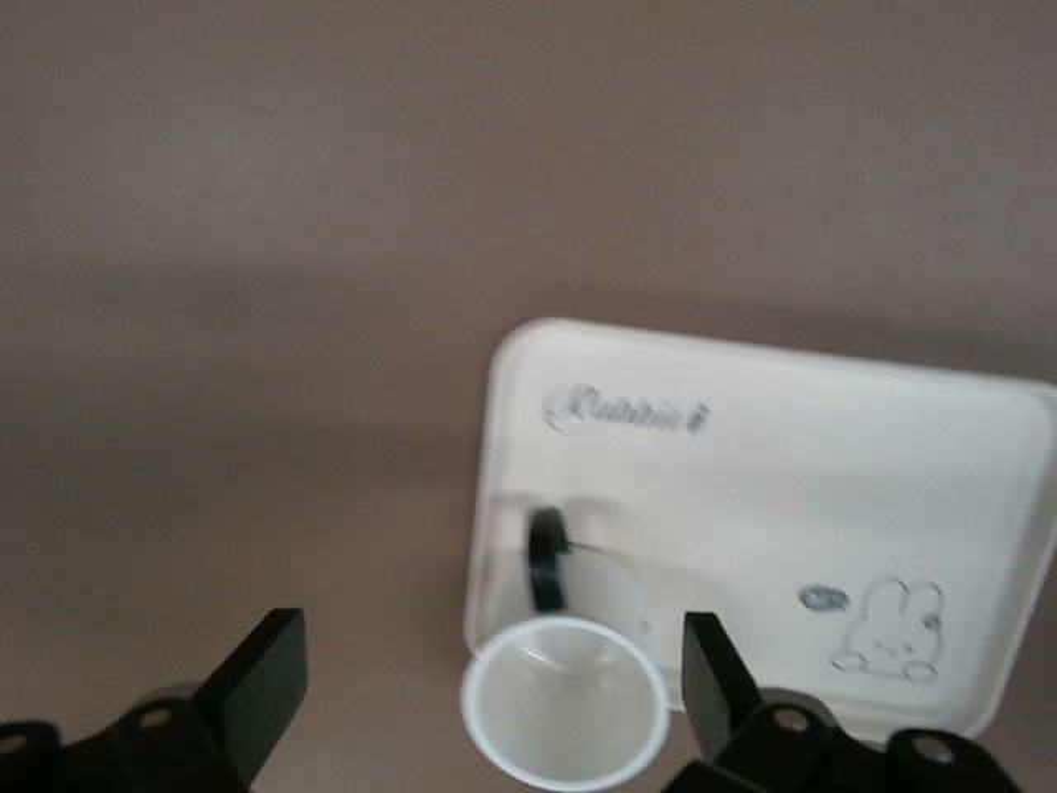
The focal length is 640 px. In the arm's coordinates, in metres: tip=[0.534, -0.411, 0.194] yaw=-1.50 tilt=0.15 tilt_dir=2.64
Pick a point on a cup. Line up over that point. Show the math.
Cup: pixel (564, 689)
Going straight down, the gripper lands at: (544, 440)
Error right in the picture ≈ 0.012 m
Error up in the picture ≈ -0.133 m
Picture right, in the arm's axes = (cos(yaw), sin(yaw)) = (cos(-1.50), sin(-1.50)) = (0.071, -0.997)
Picture up, in the arm's axes = (-sin(yaw), cos(yaw)) = (0.997, 0.071)
Move = error right × picture right + error up × picture up = 0.012 × (0.071, -0.997) + (-0.133) × (0.997, 0.071) = (-0.132, -0.021) m
New position = tip + move = (0.534, -0.411) + (-0.132, -0.021) = (0.402, -0.432) m
Distance to move = √((-0.132)² + (-0.021)²) = 0.134 m
Already lined up (within 0.02 m)? 0.134 ≥ 0.02, so no
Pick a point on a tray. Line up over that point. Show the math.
Tray: pixel (856, 511)
Going straight down, the gripper lands at: (544, 440)
Error right in the picture ≈ 0.171 m
Error up in the picture ≈ -0.039 m
Picture right, in the arm's axes = (cos(yaw), sin(yaw)) = (cos(-1.50), sin(-1.50)) = (0.071, -0.997)
Picture up, in the arm's axes = (-sin(yaw), cos(yaw)) = (0.997, 0.071)
Move = error right × picture right + error up × picture up = 0.171 × (0.071, -0.997) + (-0.039) × (0.997, 0.071) = (-0.027, -0.173) m
New position = tip + move = (0.534, -0.411) + (-0.027, -0.173) = (0.507, -0.584) m
Distance to move = √((-0.027)² + (-0.173)²) = 0.175 m
Already lined up (within 0.02 m)? 0.175 ≥ 0.02, so no
